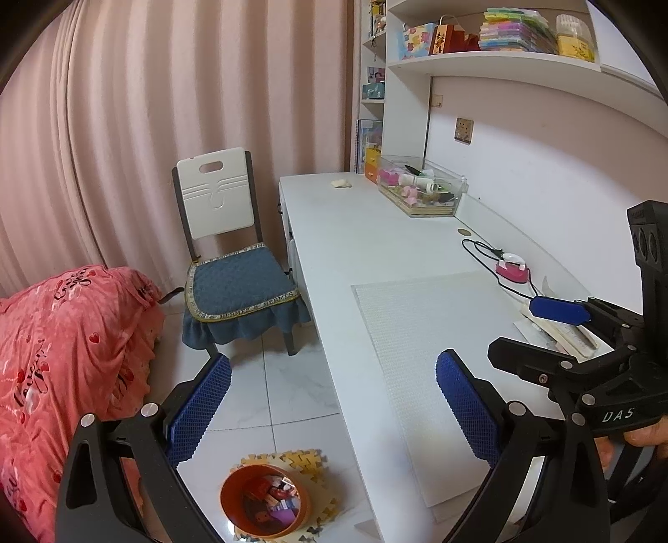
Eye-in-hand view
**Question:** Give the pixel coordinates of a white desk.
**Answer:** <334, 250>

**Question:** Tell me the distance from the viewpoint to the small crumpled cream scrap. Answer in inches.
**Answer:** About 39.2 inches.

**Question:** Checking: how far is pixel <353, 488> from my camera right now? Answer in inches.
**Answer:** About 28.5 inches.

